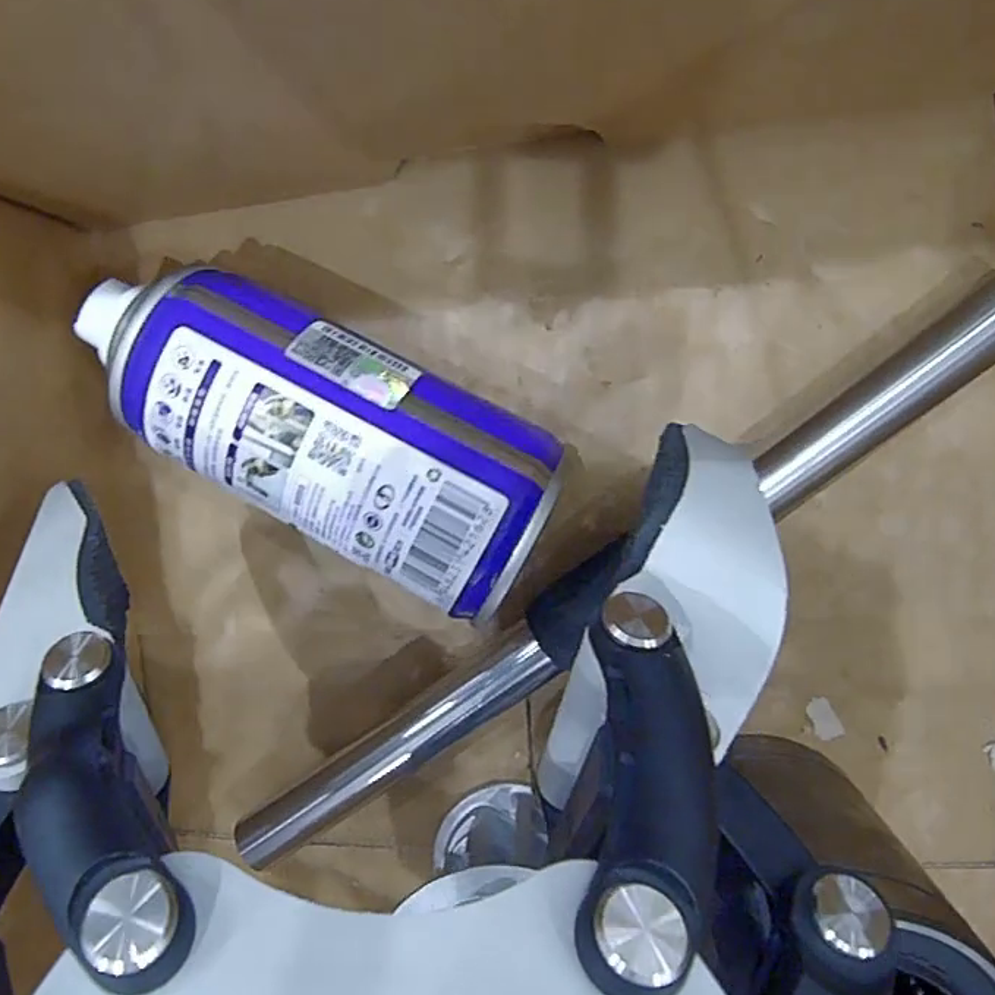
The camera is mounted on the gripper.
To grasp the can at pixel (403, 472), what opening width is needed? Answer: about 40 millimeters
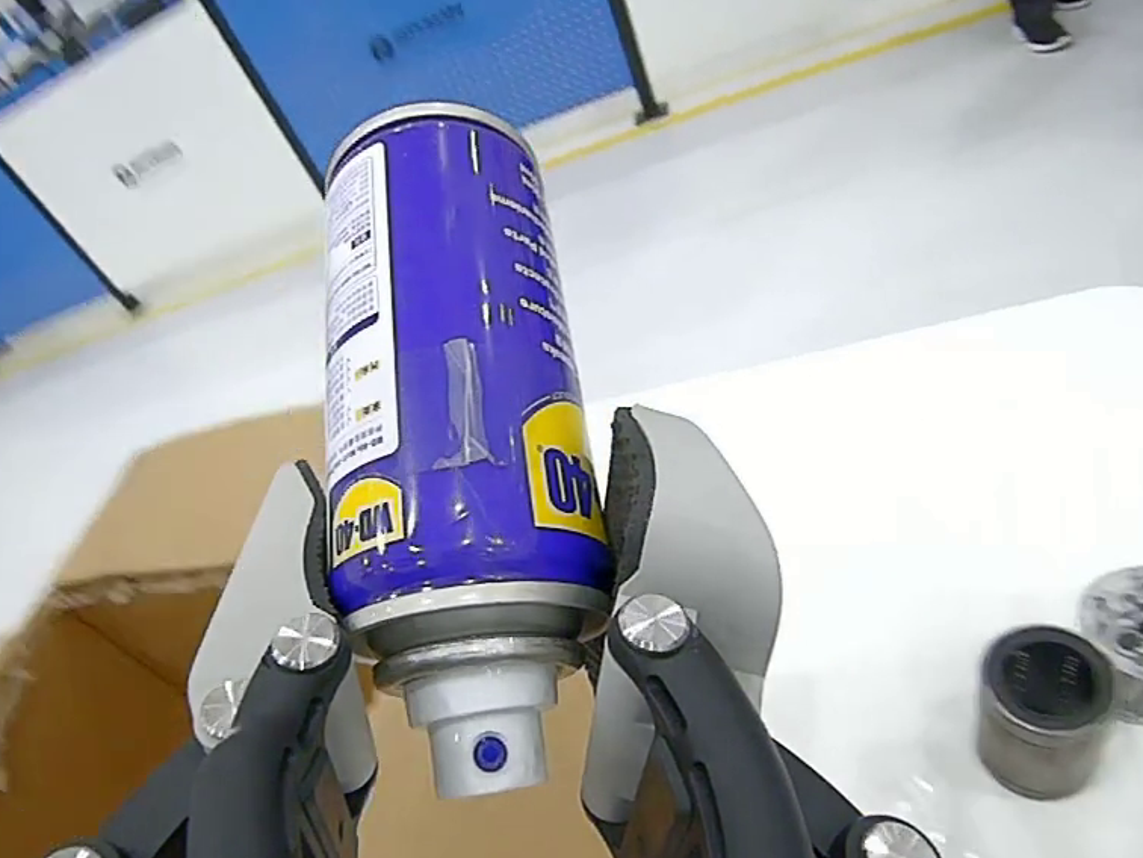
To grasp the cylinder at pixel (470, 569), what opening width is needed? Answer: about 39 millimeters
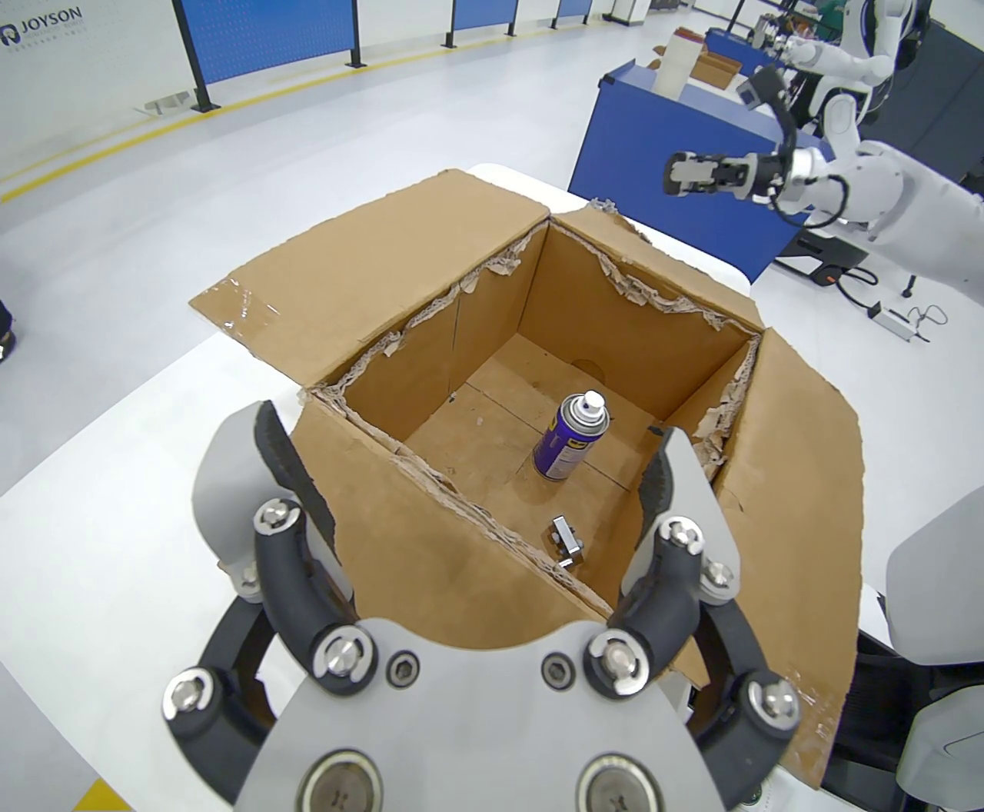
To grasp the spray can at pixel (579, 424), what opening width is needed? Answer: about 39 millimeters
